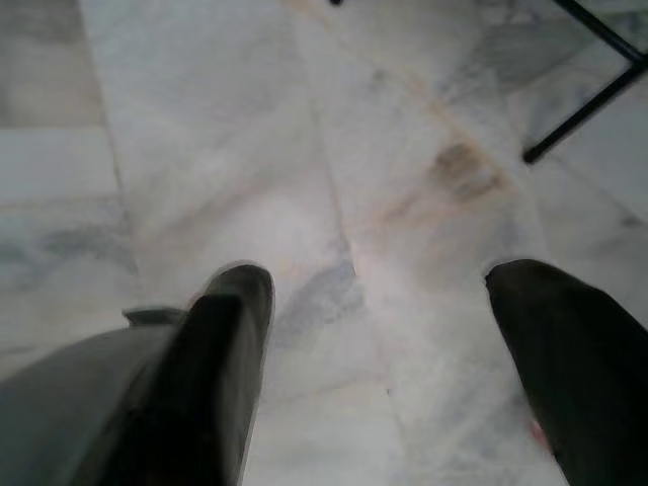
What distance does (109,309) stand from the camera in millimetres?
599

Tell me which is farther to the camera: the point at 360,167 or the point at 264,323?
the point at 360,167

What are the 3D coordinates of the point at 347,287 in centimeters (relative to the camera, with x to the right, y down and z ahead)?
(3.5, 7.5, 61.4)

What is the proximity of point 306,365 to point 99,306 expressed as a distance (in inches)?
12.60

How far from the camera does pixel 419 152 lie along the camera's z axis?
2.065 ft

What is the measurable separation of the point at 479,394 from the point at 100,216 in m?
0.63

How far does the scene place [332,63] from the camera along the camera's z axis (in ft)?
2.08

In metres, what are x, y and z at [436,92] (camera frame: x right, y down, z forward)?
(0.177, -0.228, 0.637)

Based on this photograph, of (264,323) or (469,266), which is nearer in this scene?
(264,323)

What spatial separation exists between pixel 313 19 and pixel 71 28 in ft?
1.24

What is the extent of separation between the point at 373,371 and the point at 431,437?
13.3 centimetres

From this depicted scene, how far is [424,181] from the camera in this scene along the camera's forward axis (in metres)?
0.63

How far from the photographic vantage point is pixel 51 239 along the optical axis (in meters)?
0.60

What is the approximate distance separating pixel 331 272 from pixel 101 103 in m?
0.44

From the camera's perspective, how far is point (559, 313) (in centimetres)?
7.0

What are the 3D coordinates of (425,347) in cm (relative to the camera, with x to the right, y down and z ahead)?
(15.3, 16.7, 61.2)

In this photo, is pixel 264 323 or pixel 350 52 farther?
pixel 350 52

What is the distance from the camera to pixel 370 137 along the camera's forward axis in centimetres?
62.8

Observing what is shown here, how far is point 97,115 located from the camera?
0.62 metres

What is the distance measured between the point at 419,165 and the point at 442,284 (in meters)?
0.19

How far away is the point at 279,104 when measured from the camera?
2.061ft
